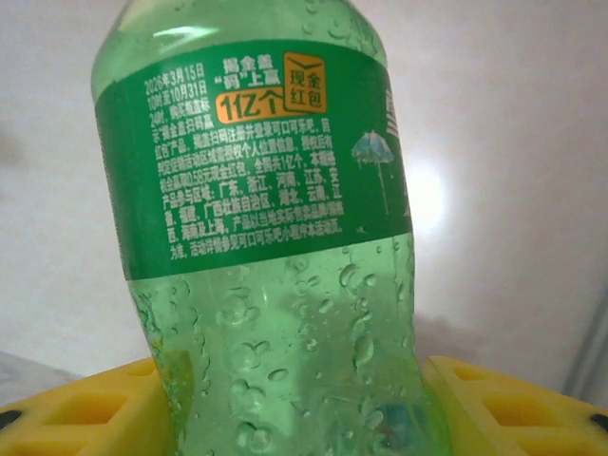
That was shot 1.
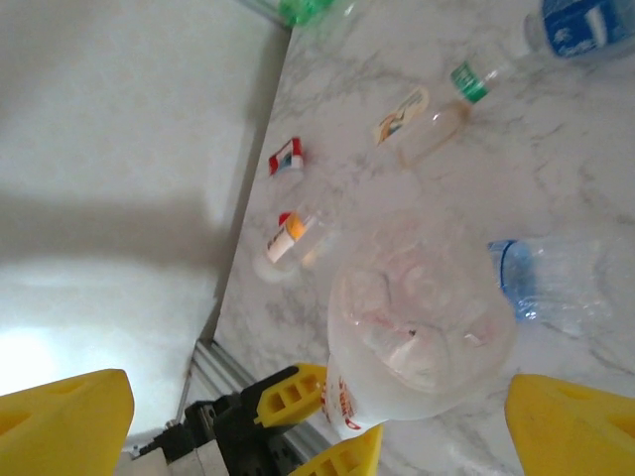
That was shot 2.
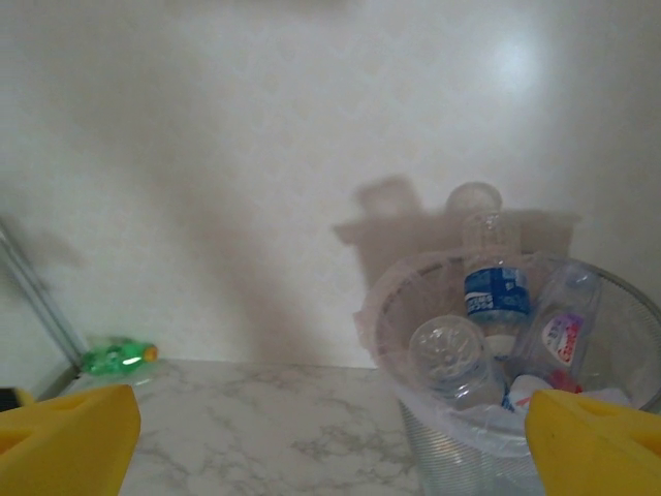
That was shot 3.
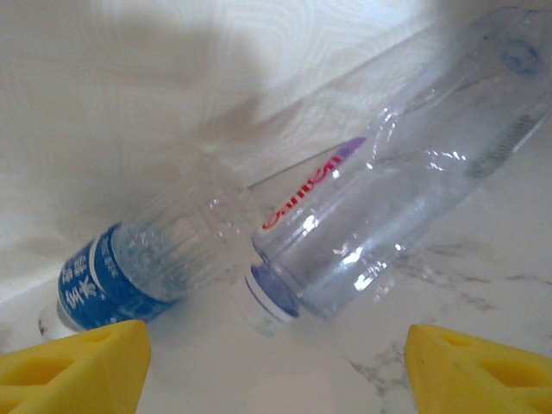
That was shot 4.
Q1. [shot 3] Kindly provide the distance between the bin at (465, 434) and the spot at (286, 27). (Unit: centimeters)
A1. 45.3 cm

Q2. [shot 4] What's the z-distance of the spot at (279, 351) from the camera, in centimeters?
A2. 18.2 cm

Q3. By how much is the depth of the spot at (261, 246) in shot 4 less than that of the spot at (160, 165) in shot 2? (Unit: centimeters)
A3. 60.6 cm

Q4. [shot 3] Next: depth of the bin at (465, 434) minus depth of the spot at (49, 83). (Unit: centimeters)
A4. -29.0 cm

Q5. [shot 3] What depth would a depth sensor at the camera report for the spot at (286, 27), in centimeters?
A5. 46.6 cm

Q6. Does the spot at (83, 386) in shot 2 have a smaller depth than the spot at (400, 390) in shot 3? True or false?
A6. true

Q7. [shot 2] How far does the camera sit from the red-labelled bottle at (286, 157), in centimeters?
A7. 64.9 cm

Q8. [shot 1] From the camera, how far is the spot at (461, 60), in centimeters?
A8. 49.7 cm

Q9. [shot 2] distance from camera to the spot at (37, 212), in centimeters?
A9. 64.4 cm

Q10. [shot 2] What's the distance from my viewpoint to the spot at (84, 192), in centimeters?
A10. 68.5 cm

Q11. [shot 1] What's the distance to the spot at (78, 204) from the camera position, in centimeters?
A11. 67.8 cm

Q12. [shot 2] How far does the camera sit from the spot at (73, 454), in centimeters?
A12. 7.4 cm

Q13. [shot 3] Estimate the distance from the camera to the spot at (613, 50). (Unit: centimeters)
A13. 40.9 cm

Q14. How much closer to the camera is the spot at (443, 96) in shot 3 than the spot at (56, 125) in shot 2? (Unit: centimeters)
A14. 17.6 cm

